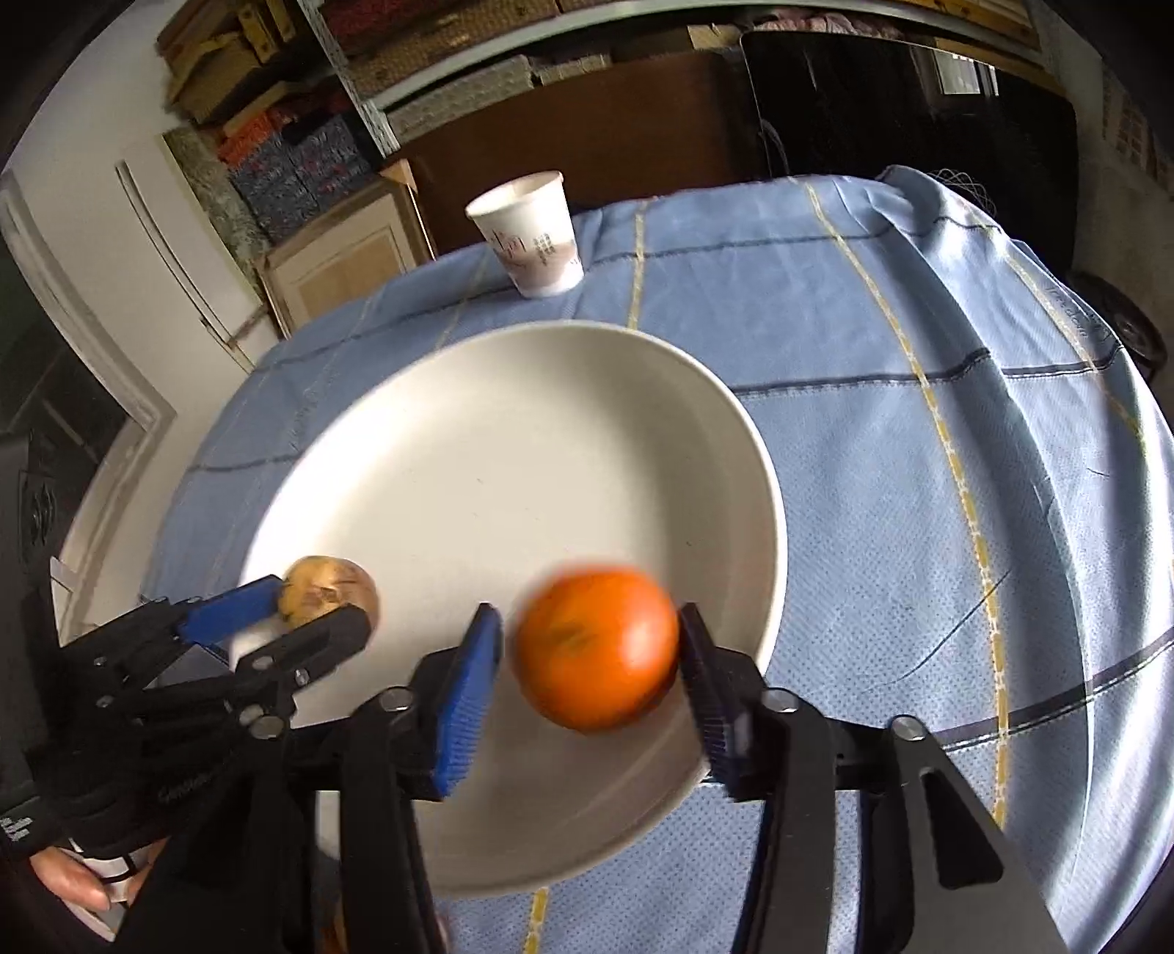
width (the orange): 0.039 metres
